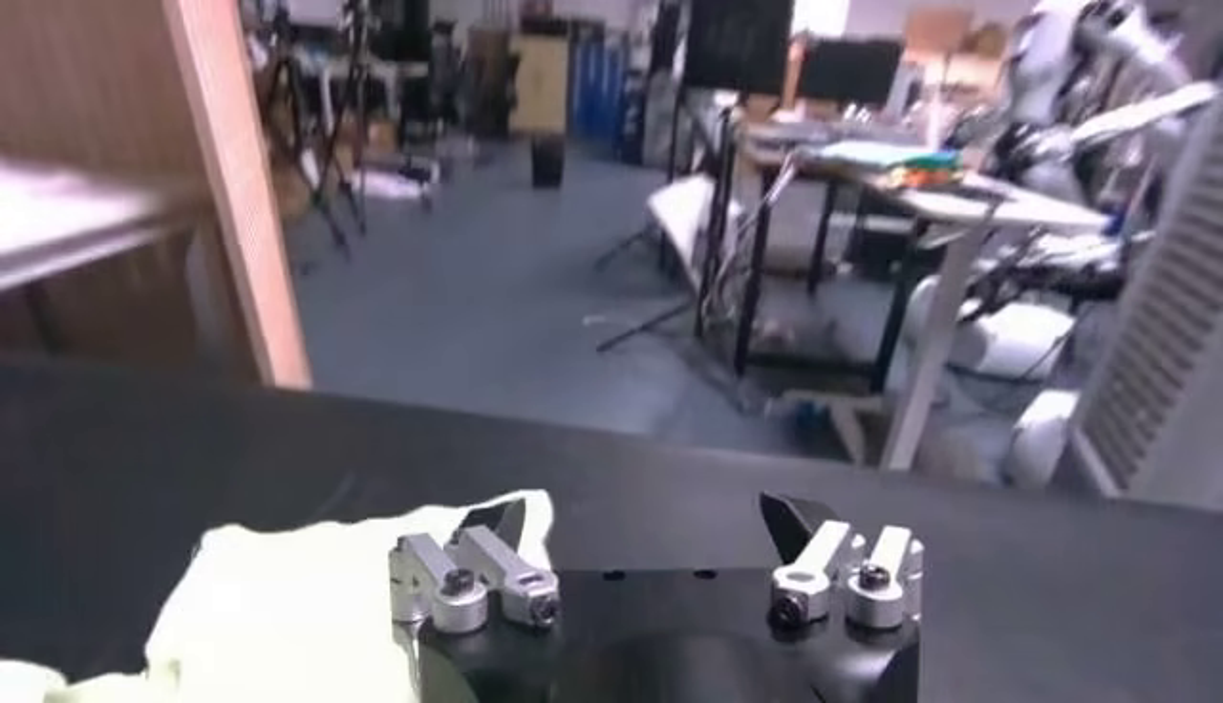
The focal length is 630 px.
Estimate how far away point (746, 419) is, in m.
1.965
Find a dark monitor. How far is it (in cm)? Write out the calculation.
Location: (847, 73)
Opposite edges: (848, 104), (851, 41)
Size in the image = √((851 - 848)² + (104 - 41)²) = 63 px
Real size ≈ 31.0 cm
Distance from the camera = focal length × real size / size in the image = 630 × 31.0 / 63 = 310.0 cm
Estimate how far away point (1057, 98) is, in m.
2.045
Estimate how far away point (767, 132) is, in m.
2.335
